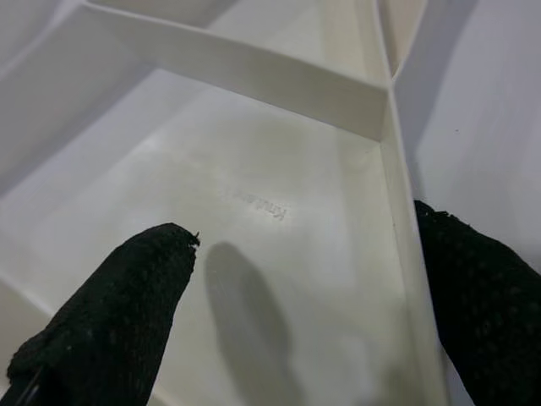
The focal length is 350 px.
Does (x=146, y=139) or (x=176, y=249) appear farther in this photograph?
(x=146, y=139)

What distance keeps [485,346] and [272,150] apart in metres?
0.100

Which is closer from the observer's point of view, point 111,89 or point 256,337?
point 256,337

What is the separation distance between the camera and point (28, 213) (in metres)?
0.166

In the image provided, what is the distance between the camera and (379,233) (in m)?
0.120

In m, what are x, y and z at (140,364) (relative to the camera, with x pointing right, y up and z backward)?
(-0.025, -0.031, -0.065)

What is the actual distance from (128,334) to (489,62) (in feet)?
0.497

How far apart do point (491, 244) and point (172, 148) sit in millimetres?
125

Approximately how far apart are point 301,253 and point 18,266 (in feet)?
0.434

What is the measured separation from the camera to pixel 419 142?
12.2 cm

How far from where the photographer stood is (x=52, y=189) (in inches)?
6.63

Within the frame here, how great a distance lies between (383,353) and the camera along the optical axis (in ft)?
0.350

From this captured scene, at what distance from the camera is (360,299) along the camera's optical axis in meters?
0.115

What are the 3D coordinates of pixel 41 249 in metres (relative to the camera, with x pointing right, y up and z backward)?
(-0.107, -0.023, -0.160)

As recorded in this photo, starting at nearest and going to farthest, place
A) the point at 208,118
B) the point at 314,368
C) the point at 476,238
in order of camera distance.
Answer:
the point at 476,238
the point at 314,368
the point at 208,118

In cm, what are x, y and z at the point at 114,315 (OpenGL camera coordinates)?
(-2.8, -2.1, -6.2)

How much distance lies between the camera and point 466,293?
0.225ft

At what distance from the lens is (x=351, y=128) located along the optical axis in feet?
0.428

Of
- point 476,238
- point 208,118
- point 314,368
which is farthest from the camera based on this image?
point 208,118

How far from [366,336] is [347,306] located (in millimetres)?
11

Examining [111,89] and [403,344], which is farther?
[111,89]

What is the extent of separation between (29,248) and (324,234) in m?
0.139

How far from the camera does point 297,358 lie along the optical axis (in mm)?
115
